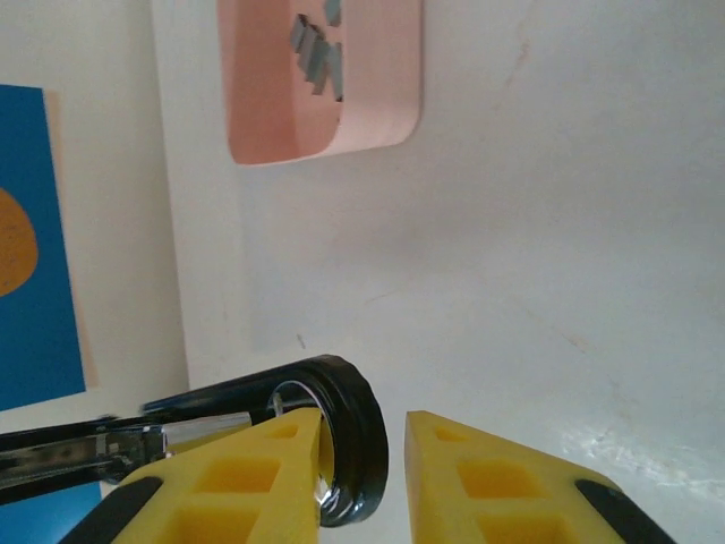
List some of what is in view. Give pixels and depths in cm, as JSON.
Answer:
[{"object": "pink tray", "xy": [374, 113], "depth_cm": 17.1}]

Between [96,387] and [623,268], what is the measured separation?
2.304 ft

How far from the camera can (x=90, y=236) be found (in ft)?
2.023

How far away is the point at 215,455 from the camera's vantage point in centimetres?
7.0

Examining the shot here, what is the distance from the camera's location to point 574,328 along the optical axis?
14.4 cm

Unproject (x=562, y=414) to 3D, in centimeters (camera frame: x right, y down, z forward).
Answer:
(6.9, 4.9, 15.2)

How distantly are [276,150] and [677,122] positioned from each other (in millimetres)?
211

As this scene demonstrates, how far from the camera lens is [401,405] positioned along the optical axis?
0.226 m

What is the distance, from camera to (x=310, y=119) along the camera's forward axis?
0.862 feet

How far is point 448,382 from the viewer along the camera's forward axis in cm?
19.7

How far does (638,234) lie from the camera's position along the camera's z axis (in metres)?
0.125

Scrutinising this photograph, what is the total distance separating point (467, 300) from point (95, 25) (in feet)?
2.231

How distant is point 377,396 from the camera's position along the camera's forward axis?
24.3cm

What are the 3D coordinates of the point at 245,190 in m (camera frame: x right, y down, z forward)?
(-0.096, -0.067, 0.370)

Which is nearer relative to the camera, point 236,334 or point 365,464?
point 365,464

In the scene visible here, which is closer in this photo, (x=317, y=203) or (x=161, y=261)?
(x=317, y=203)

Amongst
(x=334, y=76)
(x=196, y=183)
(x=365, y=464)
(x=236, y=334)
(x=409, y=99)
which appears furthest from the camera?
(x=196, y=183)
